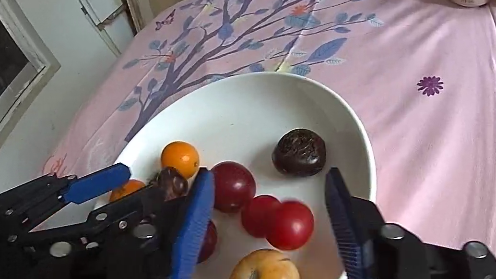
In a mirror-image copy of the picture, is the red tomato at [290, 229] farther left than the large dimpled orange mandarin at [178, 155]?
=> yes
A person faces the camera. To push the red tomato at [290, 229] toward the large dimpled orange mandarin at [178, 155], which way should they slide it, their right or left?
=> right
